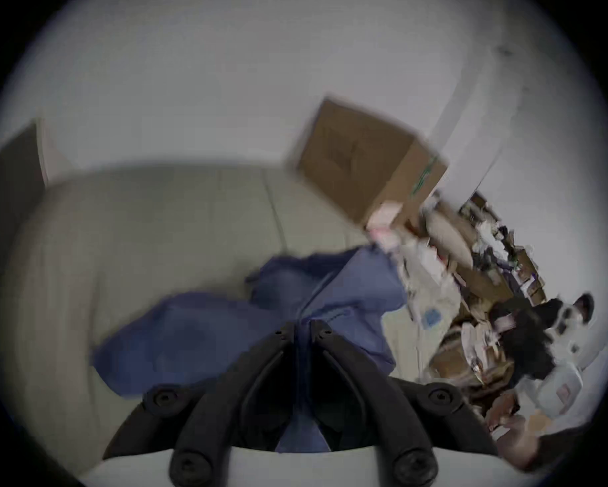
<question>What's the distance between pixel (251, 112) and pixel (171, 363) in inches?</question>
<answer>39.4 inches</answer>
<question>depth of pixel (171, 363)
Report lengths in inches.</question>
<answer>7.7 inches</answer>
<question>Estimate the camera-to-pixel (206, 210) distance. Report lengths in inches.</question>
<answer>20.7 inches</answer>
